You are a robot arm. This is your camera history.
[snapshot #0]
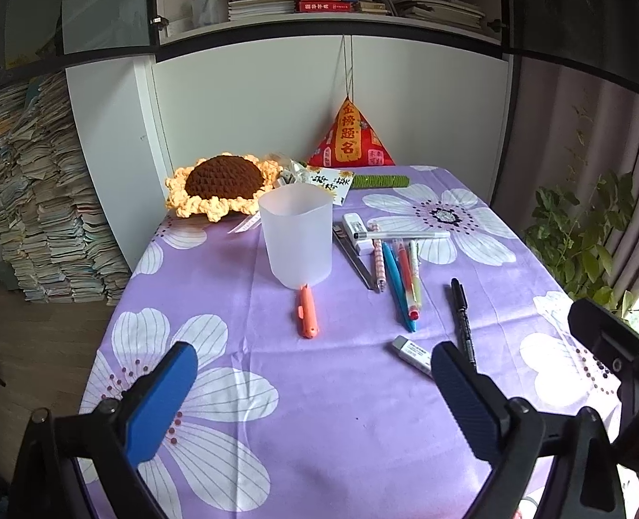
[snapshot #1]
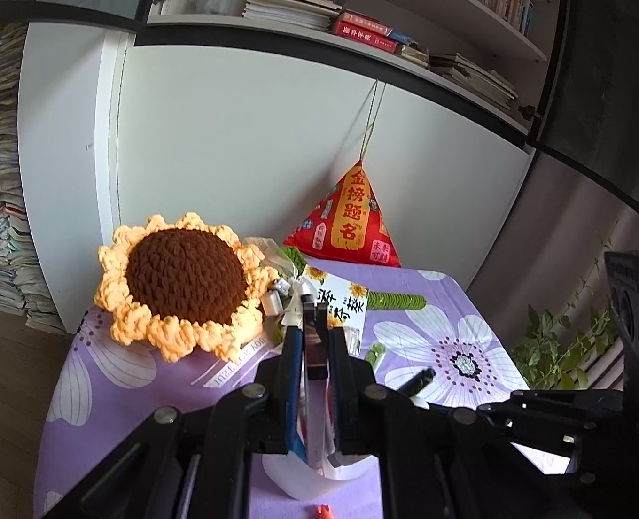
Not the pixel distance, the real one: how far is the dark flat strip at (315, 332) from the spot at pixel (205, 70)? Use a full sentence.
distance from the dark flat strip at (315, 332) to the spot at pixel (205, 70) is roughly 0.521m
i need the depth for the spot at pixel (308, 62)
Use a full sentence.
The depth of the spot at pixel (308, 62) is 0.446m.
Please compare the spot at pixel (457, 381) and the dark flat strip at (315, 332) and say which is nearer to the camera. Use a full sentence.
Of the spot at pixel (457, 381) and the dark flat strip at (315, 332), the camera is closer to the dark flat strip at (315, 332).
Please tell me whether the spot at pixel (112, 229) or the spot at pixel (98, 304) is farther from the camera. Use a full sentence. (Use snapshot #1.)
Out of the spot at pixel (112, 229) and the spot at pixel (98, 304), the one further from the camera is the spot at pixel (112, 229).
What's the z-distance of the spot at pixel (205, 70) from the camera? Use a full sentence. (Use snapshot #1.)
Looking through the camera, the spot at pixel (205, 70) is about 0.412m away.
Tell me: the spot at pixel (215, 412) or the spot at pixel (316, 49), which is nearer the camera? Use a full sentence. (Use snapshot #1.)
For the spot at pixel (215, 412) versus the spot at pixel (316, 49), closer to the camera is the spot at pixel (215, 412).
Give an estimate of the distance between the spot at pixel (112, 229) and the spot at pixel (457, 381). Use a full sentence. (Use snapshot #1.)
A straight line from the spot at pixel (112, 229) to the spot at pixel (457, 381) would be 0.715m long.
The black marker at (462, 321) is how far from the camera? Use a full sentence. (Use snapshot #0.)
From the lens, the black marker at (462, 321) is about 0.261m away.
